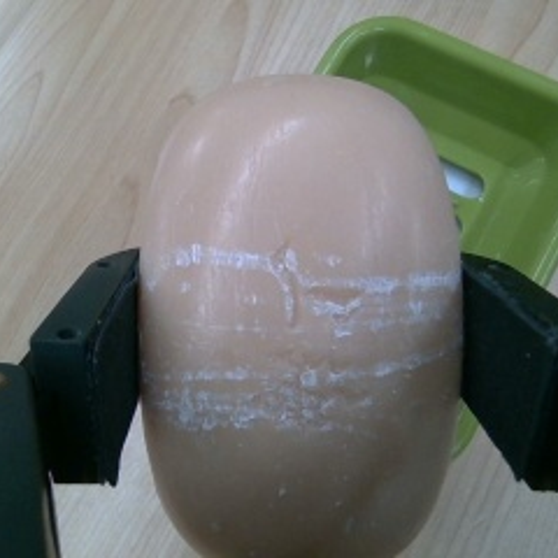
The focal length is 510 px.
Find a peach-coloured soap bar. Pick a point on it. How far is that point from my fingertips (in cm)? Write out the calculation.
Where the fingertips would meet: pixel (287, 312), depth ≈ 11.4 cm
Peach-coloured soap bar: pixel (301, 319), depth ≈ 7.1 cm
Forward = object depth - fingertip depth = 7.1 - 11.4 = -4.3 cm
Right of the fingertips ≈ -0.2 cm
Down from the fingertips ≈ -0.2 cm
Distance = √(forward² + right² + down²) = √((-4.3)² + (-0.2)² + (-0.2)²) = 4.3 cm
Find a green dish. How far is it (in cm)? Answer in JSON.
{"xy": [517, 129], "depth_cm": 16.8}
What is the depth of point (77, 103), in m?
0.211
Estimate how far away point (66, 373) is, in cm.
6.8
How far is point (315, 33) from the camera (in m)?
0.206
